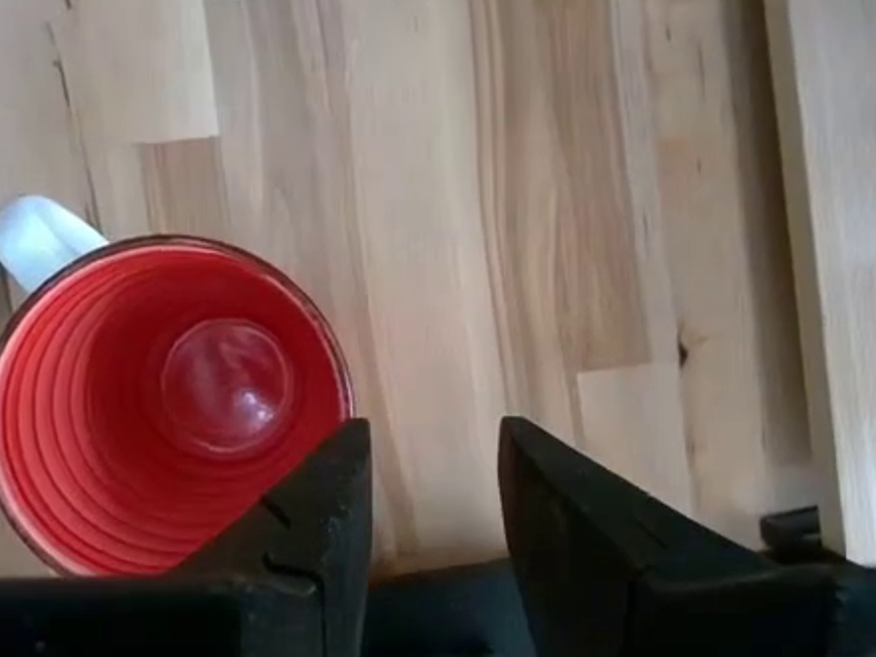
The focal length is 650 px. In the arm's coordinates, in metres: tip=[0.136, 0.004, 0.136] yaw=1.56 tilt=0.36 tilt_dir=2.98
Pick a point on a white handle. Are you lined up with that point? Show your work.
White handle: at (38, 235)
Going straight down, the gripper lands at: (385, 384)
Gap right in the image ≈ -0.094 m
Gap up in the image ≈ 0.044 m
Image right, in the arm's axes = (cos(yaw), sin(yaw)) = (cos(1.56), sin(1.56)) = (0.011, 1.000)
Image up, in the arm's axes = (-sin(yaw), cos(yaw)) = (-1.000, 0.011)
Move = gap right × image right + gap up × image up = -0.094 × (0.011, 1.000) + 0.044 × (-1.000, 0.011) = (-0.045, -0.094) m
Target = tip + move = (0.136, 0.004) + (-0.045, -0.094) = (0.091, -0.090) m
Distance to move = √((-0.045)² + (-0.094)²) = 0.104 m
Lined up (within 0.02 m)? 0.104 ≥ 0.02, so no
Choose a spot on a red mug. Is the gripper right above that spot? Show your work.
Red mug: at (166, 385)
Going straight down, the gripper lands at: (385, 384)
Gap right in the image ≈ -0.080 m
Gap up in the image ≈ 0.001 m
Image right, in the arm's axes = (cos(yaw), sin(yaw)) = (cos(1.56), sin(1.56)) = (0.011, 1.000)
Image up, in the arm's axes = (-sin(yaw), cos(yaw)) = (-1.000, 0.011)
Move = gap right × image right + gap up × image up = -0.080 × (0.011, 1.000) + 0.001 × (-1.000, 0.011) = (-0.002, -0.080) m
Target = tip + move = (0.136, 0.004) + (-0.002, -0.080) = (0.134, -0.076) m
Distance to move = √((-0.002)² + (-0.080)²) = 0.080 m
Lined up (within 0.02 m)? 0.080 ≥ 0.02, so no
